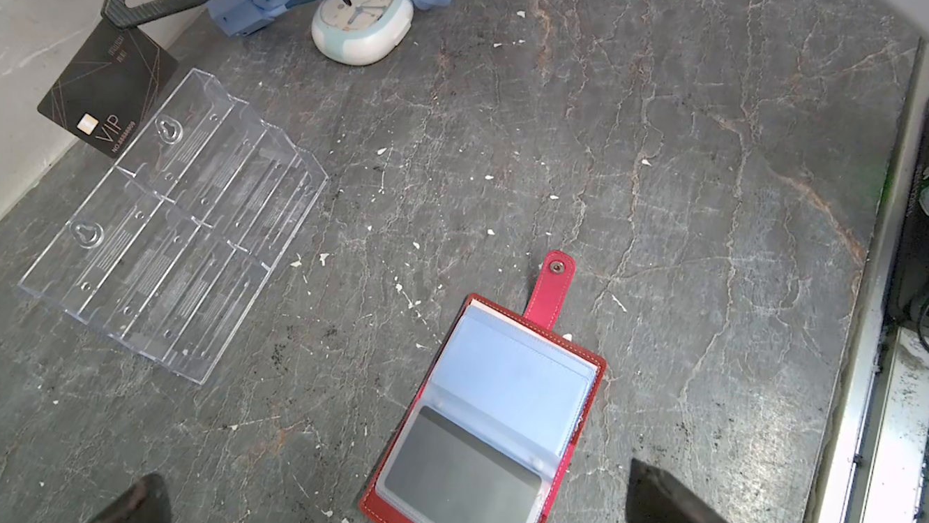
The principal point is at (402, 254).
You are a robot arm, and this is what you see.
I need the 3D location of the pale blue page in the camera's coordinate frame (x right, y down, z forward). What is it in inches?
Answer:
(3.0, 3.4, 12.6)
Determine the 3D coordinates of the small white clock in the camera frame, defined as x right, y down, z forward, and express them in inches.
Answer:
(-1.7, -8.2, 19.1)
Find the black credit card marked VIP in the camera frame (x right, y down, z forward) and report its coordinates in inches.
Answer:
(-8.2, -3.8, 13.0)
